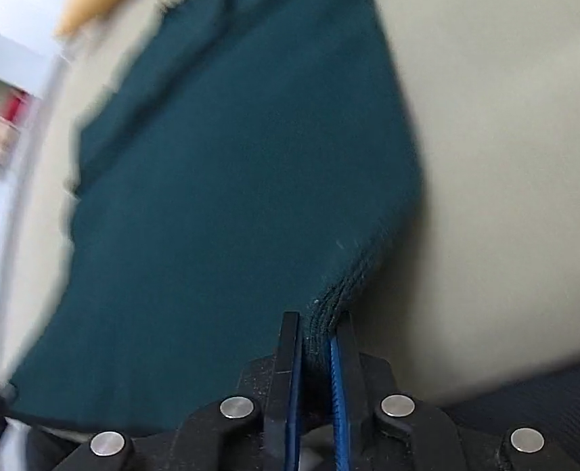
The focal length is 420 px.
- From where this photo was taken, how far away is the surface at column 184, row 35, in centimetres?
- It's 48.5 centimetres away.
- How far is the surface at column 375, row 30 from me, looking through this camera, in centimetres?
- It's roughly 25.9 centimetres from the lens.
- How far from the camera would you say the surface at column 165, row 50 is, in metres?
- Estimated at 0.517 metres.
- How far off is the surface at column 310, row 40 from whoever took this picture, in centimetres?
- 30.3 centimetres.
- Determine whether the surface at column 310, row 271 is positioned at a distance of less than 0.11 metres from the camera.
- No.
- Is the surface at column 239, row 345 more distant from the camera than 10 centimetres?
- Yes.
